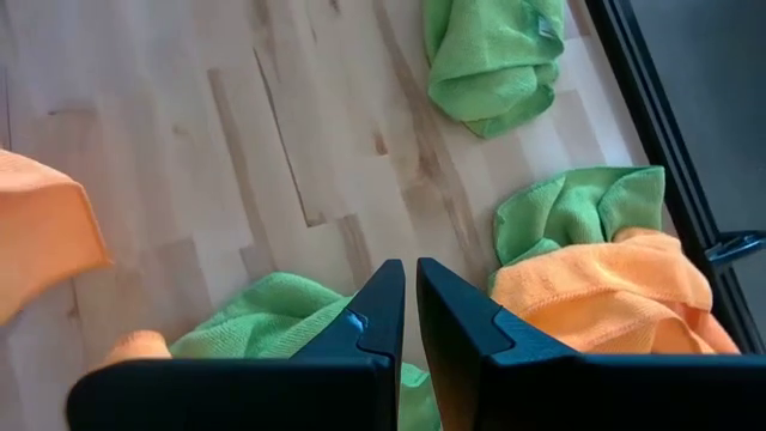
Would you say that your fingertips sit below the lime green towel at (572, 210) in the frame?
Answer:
yes
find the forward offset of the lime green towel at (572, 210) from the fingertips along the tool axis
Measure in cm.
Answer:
23.9 centimetres
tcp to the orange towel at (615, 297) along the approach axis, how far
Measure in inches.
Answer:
5.9 inches
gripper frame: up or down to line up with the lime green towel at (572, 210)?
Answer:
down
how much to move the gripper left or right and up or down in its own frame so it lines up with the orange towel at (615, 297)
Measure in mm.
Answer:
162 millimetres right, 102 millimetres down
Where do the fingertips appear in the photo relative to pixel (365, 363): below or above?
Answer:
above
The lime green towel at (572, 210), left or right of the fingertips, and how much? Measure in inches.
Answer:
6.5 inches right
